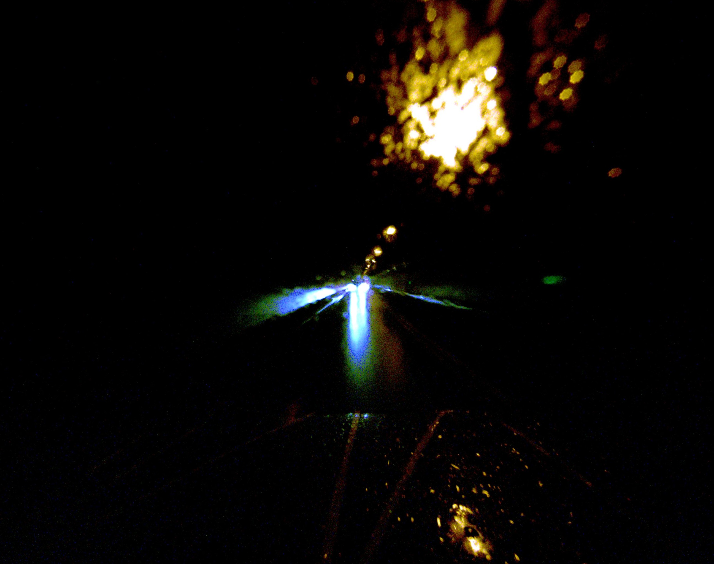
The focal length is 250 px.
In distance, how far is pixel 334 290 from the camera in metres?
33.3

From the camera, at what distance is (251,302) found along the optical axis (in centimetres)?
803

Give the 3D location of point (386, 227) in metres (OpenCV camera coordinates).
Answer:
(1.70, -3.45, 15.23)

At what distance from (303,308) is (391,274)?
4185 centimetres

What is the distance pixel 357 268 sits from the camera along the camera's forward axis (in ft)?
217

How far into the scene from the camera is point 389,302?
814 inches

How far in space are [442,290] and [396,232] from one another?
23.2 ft

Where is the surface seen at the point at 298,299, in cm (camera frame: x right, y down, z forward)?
(-337, 82, 1404)

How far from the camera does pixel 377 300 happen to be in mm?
23173

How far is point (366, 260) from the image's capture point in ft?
127

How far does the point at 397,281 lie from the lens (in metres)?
45.0

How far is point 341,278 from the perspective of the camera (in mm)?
49113

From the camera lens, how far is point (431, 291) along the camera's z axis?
78.8 feet

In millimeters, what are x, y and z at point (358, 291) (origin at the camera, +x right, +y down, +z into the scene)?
(72, 1110, 40014)
